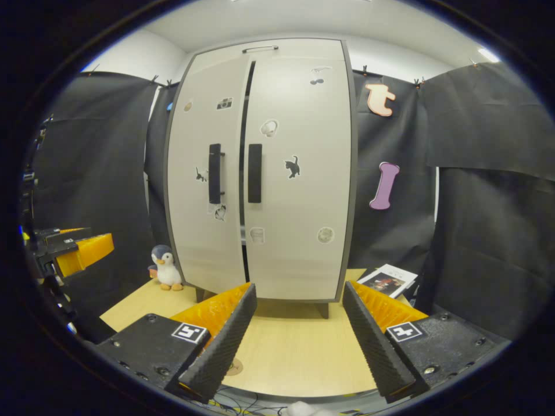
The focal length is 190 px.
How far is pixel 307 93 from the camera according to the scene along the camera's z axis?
35.8 cm

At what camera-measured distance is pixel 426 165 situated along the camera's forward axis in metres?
0.809

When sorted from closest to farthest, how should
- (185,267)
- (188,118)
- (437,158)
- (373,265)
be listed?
(188,118), (185,267), (437,158), (373,265)

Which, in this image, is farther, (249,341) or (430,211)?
(430,211)

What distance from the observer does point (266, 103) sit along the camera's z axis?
374 mm

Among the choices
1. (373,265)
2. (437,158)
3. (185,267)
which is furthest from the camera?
(373,265)

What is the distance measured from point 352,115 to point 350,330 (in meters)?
0.725

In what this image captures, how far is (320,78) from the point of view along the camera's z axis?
0.346 m

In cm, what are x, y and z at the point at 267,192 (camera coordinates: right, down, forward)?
(-2.4, -3.9, 41.5)

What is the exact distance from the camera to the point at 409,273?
23.25 inches

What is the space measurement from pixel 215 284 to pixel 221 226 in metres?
0.231

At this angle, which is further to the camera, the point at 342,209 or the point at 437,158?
the point at 437,158

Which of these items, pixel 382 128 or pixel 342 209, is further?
pixel 382 128

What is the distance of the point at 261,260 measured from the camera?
1.514 ft

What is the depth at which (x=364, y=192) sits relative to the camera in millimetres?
903

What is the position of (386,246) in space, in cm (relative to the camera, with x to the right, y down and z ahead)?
(63.3, 25.7, 94.0)

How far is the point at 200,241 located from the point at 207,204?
0.413 feet

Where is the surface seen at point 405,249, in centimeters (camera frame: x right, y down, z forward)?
(77.0, 28.4, 90.7)

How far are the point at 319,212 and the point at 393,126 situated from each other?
2.824 feet

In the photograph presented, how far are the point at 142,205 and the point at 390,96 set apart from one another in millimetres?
1694

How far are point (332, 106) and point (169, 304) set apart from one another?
0.940 m

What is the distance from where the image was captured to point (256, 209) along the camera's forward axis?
0.427 metres

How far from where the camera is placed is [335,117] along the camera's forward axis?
373 millimetres
